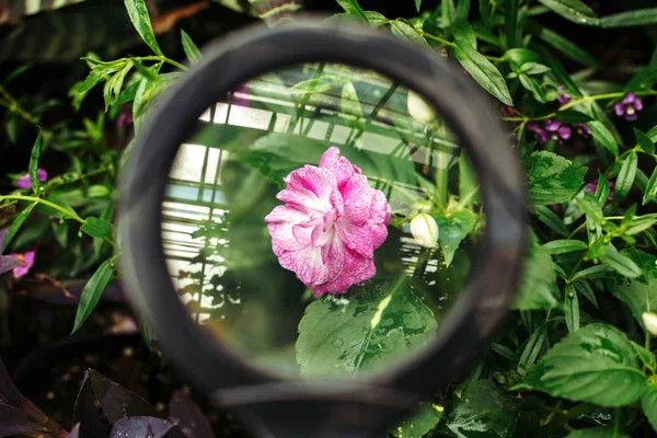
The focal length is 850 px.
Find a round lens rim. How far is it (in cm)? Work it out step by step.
Location: (356, 54)
Edge pixels: (119, 185), (523, 205)
Size in the image = √((523 - 119)² + (205 - 185)²) = 404 px
True size ≈ 8.8 cm
Distance = focal length × true size / size in the image = 850 × 8.8 / 404 = 18.5 cm
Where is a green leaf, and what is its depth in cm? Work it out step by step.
Location: (364, 329)
Edge pixels: (297, 353), (427, 308)
Size in the image = √((427 - 297)² + (353 - 308)²) = 138 px
True size ≈ 4.4 cm
Distance = focal length × true size / size in the image = 850 × 4.4 / 138 = 27.1 cm
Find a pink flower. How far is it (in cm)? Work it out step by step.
Location: (329, 225)
Edge pixels: (326, 292), (332, 147)
Size in the image = √((332 - 326)² + (292 - 147)²) = 145 px
True size ≈ 4.4 cm
Distance = focal length × true size / size in the image = 850 × 4.4 / 145 = 25.8 cm
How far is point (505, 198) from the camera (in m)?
0.18
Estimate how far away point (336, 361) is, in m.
0.26
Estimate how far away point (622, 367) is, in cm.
23.2
